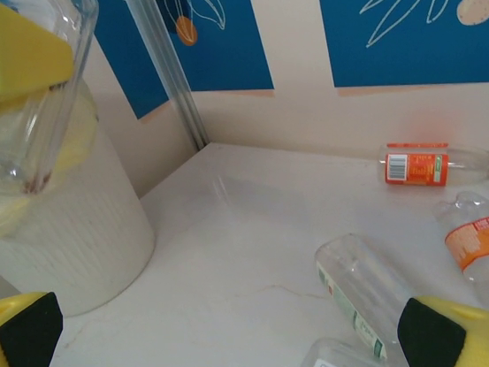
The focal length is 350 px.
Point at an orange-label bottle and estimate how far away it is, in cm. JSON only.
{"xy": [485, 236], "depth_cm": 33.4}
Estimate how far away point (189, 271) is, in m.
0.513
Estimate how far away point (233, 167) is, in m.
0.723
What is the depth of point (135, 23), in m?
0.738
